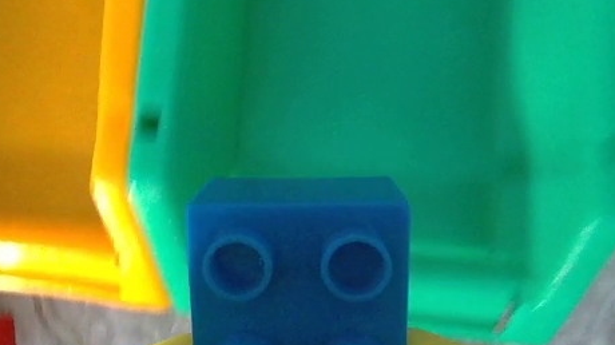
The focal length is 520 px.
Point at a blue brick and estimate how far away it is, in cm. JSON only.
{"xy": [300, 308], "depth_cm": 7.3}
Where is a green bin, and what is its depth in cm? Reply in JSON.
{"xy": [586, 42], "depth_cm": 13.0}
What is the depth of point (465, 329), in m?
0.16
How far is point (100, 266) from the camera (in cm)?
16.5
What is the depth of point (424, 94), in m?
0.20
